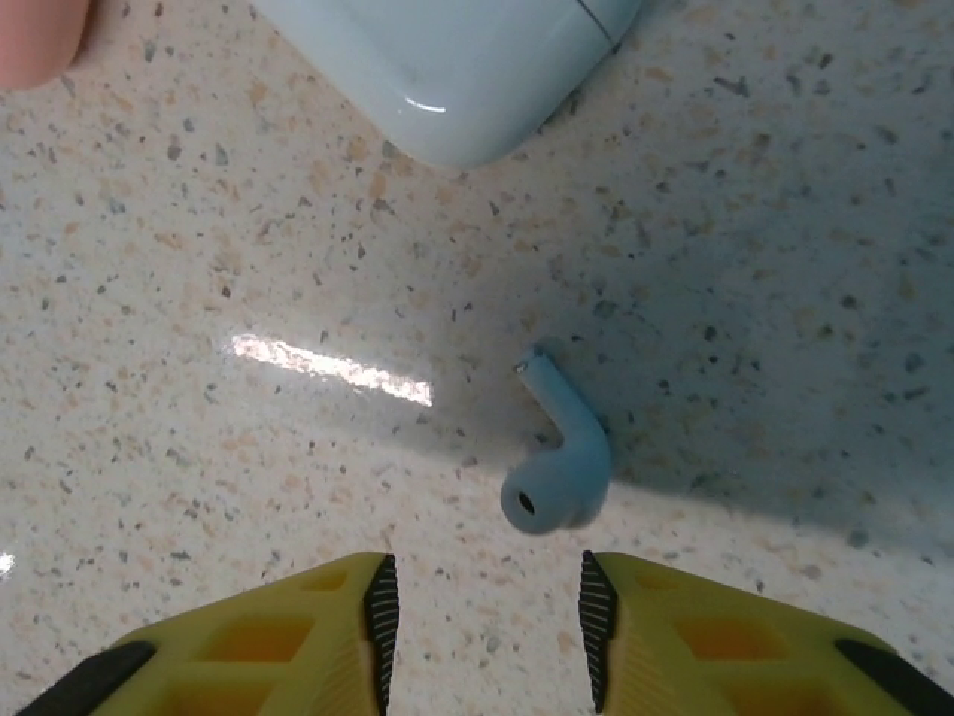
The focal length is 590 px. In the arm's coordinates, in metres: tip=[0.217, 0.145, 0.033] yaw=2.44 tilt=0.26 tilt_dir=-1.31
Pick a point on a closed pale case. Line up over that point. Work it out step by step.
Closed pale case: at (447, 60)
Going straight down, the gripper lands at: (513, 499)
Offset right in the image ≈ -0.005 m
Offset up in the image ≈ 0.076 m
Image right, in the arm's axes = (cos(yaw), sin(yaw)) = (cos(2.44), sin(2.44)) = (-0.764, 0.645)
Image up, in the arm's axes = (-sin(yaw), cos(yaw)) = (-0.645, -0.764)
Move = offset right * image right + offset up * image up = -0.005 * (-0.764, 0.645) + 0.076 * (-0.645, -0.764) = (-0.045, -0.061) m
Goal = tip + move = (0.217, 0.145) + (-0.045, -0.061) = (0.172, 0.084) m
Distance to move = sqrt((-0.045)^2 + (-0.061)^2) = 0.076 m
Lined up to begin with (within 0.02 m)? 0.076 >= 0.02, so no
